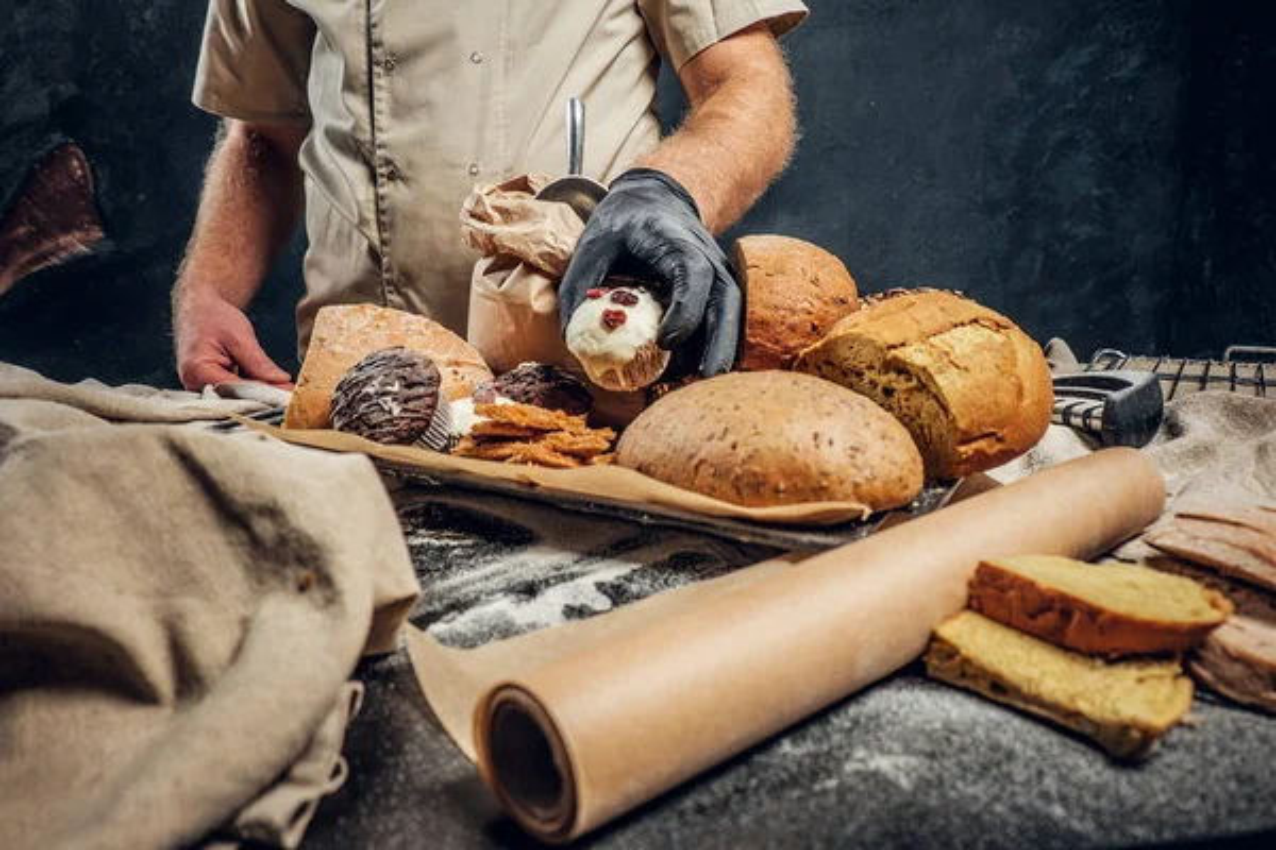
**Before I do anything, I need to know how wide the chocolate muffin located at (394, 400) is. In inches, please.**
2.5

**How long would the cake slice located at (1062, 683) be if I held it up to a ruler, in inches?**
4.5

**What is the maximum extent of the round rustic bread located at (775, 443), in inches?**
6.6

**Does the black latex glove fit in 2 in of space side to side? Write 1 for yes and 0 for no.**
0

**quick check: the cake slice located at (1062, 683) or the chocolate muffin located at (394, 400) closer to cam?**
cake slice

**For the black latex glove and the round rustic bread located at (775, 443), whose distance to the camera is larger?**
black latex glove

